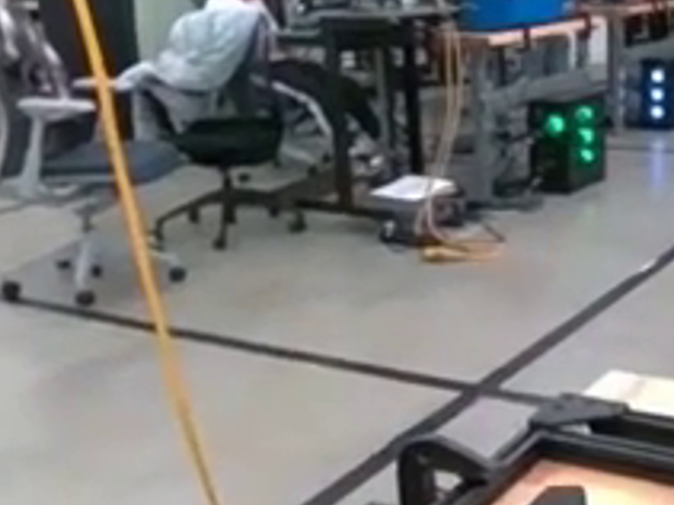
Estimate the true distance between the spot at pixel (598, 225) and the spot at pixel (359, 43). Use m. 1.31 metres.
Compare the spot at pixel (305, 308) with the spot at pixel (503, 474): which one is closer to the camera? The spot at pixel (503, 474).
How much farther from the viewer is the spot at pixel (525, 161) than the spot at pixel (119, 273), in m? 0.77 metres.
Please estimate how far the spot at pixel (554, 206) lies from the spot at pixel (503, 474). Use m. 4.26 metres.
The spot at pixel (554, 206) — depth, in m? 4.86 metres.
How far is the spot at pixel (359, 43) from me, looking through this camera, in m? 4.66 metres.
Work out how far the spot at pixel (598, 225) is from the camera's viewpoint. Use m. 4.49 metres.
